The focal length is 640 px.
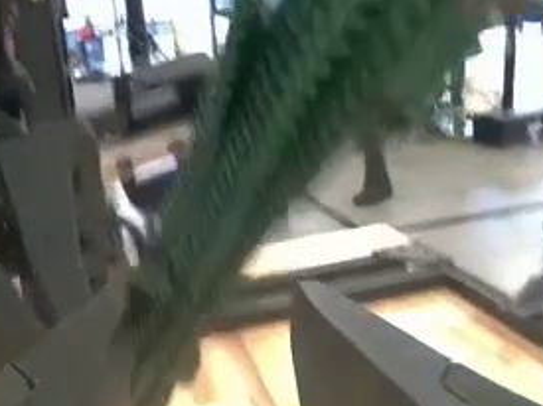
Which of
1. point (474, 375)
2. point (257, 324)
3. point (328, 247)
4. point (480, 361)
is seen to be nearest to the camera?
point (474, 375)

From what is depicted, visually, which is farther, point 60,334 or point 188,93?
point 188,93

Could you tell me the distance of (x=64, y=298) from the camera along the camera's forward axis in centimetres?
14.9

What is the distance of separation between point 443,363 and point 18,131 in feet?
0.480

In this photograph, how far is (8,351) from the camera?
14.0 cm

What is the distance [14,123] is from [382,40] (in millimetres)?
142

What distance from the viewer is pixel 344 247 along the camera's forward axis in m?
0.769

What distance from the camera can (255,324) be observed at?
0.627 meters

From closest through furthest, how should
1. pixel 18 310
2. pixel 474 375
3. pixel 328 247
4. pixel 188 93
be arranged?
pixel 474 375 < pixel 18 310 < pixel 188 93 < pixel 328 247

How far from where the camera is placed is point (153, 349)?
0.100m

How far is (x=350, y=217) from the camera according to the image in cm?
348.0

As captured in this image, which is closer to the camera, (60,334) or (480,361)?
(60,334)

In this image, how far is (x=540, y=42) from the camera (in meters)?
5.029

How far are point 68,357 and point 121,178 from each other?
0.143 m

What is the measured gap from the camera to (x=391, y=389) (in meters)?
0.074

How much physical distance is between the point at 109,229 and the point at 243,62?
0.120 m

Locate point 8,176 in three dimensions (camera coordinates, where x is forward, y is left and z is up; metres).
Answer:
(0.159, 0.069, 0.007)

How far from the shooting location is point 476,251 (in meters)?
2.902

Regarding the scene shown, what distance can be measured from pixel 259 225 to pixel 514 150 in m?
4.516

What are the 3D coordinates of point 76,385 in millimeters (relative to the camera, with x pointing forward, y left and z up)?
(65, 21, -19)

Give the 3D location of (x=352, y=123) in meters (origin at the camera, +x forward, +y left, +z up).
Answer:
(0.078, -0.009, 0.009)

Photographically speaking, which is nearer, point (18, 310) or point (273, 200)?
point (273, 200)
